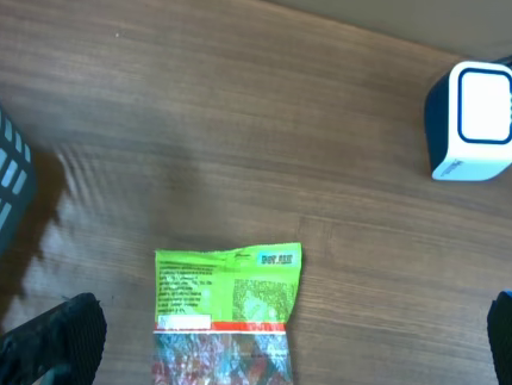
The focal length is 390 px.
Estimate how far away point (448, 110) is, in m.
0.430
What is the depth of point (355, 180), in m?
0.455
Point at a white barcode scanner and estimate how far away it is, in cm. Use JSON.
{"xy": [470, 104], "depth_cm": 42.8}
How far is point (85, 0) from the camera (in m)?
0.470
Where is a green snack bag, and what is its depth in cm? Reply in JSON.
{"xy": [228, 290], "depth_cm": 36.2}
